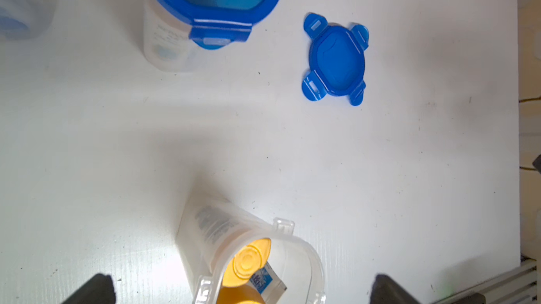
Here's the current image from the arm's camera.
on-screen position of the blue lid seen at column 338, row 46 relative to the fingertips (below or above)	Above
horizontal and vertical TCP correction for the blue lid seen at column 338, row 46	Right 5 inches, up 1 inch
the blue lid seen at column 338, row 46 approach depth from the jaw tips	11 inches
